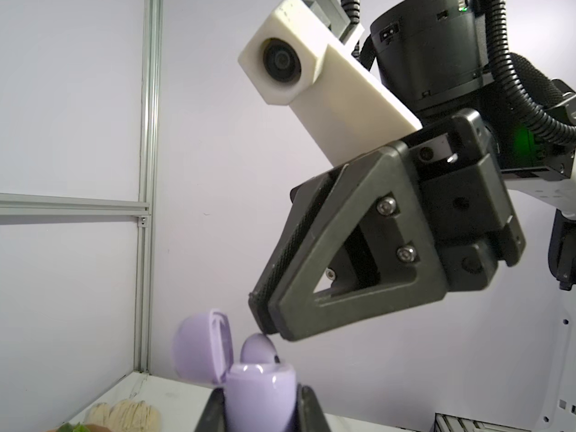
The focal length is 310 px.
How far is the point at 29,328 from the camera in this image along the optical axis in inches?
18.91

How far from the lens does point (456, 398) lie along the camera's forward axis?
693mm

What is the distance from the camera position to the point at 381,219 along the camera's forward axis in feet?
0.45

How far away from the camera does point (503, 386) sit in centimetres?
68.1

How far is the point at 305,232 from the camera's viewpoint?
0.14 meters

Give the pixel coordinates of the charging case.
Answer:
[260,416]

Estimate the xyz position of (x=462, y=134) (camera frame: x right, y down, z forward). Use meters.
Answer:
(0.069, -0.030, 0.132)

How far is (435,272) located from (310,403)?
0.271 feet

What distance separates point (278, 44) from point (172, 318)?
2.547ft

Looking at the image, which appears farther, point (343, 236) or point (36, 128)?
point (36, 128)

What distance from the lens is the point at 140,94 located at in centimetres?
74.3

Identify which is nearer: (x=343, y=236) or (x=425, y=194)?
(x=343, y=236)

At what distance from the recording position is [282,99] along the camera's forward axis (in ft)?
0.50

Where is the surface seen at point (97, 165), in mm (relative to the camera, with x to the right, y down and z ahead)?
(-398, -97, 615)

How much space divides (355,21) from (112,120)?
0.66 metres

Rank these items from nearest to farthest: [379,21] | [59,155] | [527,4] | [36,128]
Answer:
[379,21] → [36,128] → [59,155] → [527,4]

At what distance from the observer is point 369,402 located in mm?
715

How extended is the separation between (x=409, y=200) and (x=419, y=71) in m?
0.08
